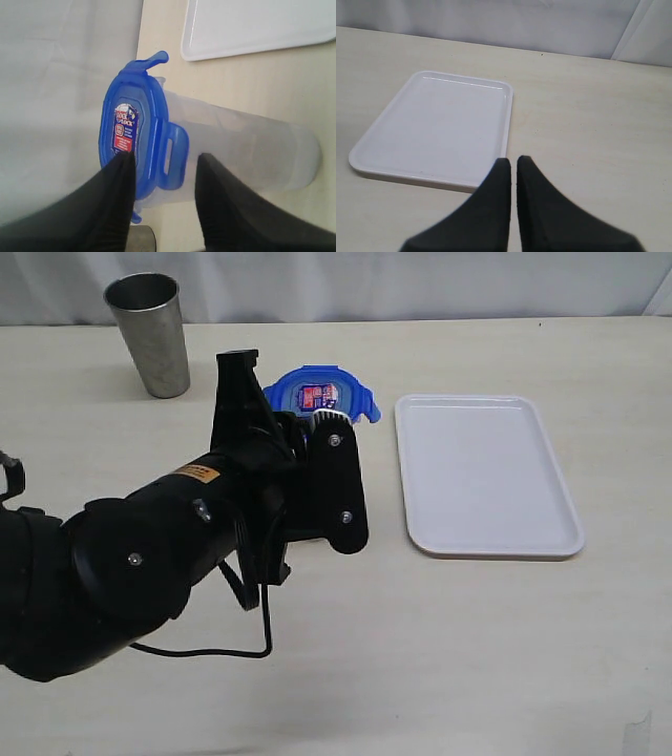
Prompt: How far is the tray seen at (436, 126) located from point (583, 55) (mm)? No need to be exact. Reply in plain English.
Response: Estimated: 461 millimetres.

Prompt: Work out how far the tray seen at (436, 126) is from the camera's viewpoint. Report lengths in mm. No need to be exact. Reply in plain English.
Response: Looks like 408 millimetres.

Prompt: Is it point (512, 207) or point (448, 75) that's farther from the camera? Reply in plain English.
Response: Point (448, 75), by depth.

Prompt: Camera-to-point (359, 232) range (mm)? No need to be exact. Reply in plain English.
Response: 266 millimetres from the camera.

Prompt: point (387, 27) further than 2000 millimetres from cam
Return a boolean.
Response: false

Prompt: Judging from the image, how far is point (359, 232) from point (512, 207) (mm)? No need to be exact. Reply in plain English.
Response: About 165 millimetres apart.

Prompt: Need depth of point (576, 189) from the camera. Report lengths in mm. No need to be exact. Reply in plain English.
Response: Roughly 342 millimetres.

Prompt: Which sits in front relative to the camera, point (423, 100) or point (583, 55)? Reply in plain English.
Response: Point (423, 100) is nearer the lens.

